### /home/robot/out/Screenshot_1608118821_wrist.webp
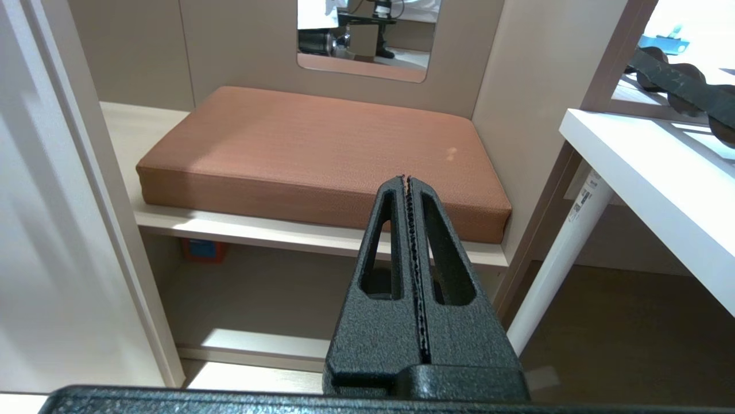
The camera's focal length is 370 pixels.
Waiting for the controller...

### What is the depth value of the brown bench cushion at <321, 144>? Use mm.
739 millimetres.

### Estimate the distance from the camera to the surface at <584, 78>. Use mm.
475 millimetres.

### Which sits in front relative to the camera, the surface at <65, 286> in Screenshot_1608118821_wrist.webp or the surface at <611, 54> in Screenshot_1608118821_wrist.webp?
The surface at <611, 54> in Screenshot_1608118821_wrist.webp.

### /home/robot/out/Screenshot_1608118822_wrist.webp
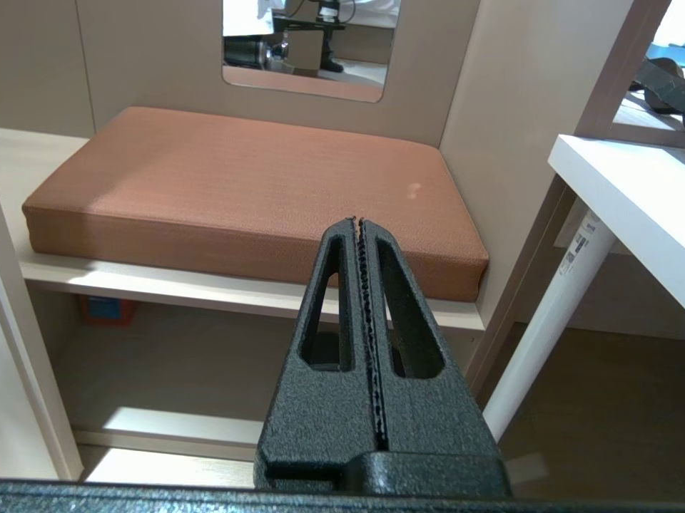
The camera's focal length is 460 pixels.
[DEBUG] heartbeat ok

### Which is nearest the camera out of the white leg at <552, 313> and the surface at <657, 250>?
The surface at <657, 250>.

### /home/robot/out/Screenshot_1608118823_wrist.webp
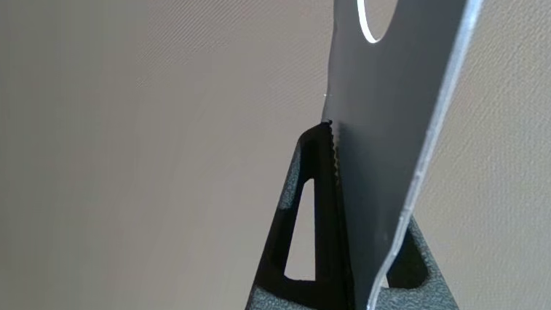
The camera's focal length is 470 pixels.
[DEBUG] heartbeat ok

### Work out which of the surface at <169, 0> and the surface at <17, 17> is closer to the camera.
The surface at <169, 0>.

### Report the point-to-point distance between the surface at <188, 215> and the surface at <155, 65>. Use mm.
88 millimetres.

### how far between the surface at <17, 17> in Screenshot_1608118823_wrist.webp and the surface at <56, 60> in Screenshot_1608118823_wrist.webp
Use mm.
51 millimetres.

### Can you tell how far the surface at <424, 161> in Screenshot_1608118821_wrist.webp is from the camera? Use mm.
733 millimetres.

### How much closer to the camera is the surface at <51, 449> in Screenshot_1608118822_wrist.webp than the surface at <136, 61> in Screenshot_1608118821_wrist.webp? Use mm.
262 millimetres.

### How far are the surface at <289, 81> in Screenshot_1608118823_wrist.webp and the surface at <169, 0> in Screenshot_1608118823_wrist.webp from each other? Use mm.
74 millimetres.

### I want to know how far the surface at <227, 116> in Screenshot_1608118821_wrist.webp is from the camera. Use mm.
795 millimetres.

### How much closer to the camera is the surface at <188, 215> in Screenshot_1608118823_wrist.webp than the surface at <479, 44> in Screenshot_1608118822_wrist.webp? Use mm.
552 millimetres.

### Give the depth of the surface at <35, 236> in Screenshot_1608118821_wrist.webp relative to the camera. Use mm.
523 millimetres.

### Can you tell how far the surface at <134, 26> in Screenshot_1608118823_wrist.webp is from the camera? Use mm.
244 millimetres.

